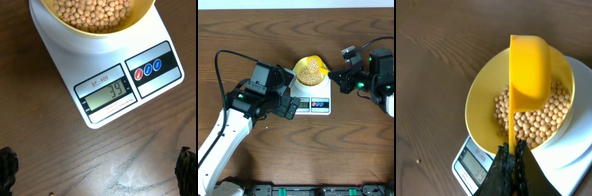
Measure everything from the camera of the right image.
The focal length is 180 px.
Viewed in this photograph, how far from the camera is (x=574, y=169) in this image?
0.547 ft

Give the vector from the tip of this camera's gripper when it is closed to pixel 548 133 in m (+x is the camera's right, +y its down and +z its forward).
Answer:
(0.047, 0.001, 0.078)

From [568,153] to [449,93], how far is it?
274 mm

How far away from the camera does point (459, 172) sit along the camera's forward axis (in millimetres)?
256

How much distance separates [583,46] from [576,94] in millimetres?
102

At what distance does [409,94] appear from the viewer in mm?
471

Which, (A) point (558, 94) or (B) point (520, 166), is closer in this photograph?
(B) point (520, 166)

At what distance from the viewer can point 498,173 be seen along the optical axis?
0.232 feet

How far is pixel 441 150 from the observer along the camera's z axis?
31.9 cm

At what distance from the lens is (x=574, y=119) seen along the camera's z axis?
16.9 cm

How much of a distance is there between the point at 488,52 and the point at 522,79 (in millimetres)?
258

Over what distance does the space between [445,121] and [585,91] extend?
0.848ft

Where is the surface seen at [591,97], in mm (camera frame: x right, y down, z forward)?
(97, 0, 168)

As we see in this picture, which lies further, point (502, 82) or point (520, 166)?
point (502, 82)

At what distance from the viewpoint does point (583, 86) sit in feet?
0.577

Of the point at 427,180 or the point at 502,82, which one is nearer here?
the point at 502,82

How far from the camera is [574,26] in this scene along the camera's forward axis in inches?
10.24

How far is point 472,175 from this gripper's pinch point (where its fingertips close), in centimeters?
16.7

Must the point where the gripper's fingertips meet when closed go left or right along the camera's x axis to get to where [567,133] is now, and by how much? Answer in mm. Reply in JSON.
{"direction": "right", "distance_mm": 65}

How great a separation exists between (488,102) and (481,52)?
0.591 feet

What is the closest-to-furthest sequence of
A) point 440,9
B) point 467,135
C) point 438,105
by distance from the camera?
point 467,135 < point 438,105 < point 440,9

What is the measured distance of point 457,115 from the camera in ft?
1.092

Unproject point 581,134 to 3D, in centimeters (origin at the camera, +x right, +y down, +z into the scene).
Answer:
(8.4, 3.5, 16.2)

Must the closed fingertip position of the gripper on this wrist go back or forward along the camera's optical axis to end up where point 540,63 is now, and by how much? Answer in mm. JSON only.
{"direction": "forward", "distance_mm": 17}

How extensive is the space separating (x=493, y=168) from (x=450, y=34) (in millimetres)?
465

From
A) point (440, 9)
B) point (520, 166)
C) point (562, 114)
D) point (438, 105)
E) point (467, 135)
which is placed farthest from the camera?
point (440, 9)

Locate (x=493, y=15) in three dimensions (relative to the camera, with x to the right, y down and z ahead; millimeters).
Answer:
(0, -188, 399)
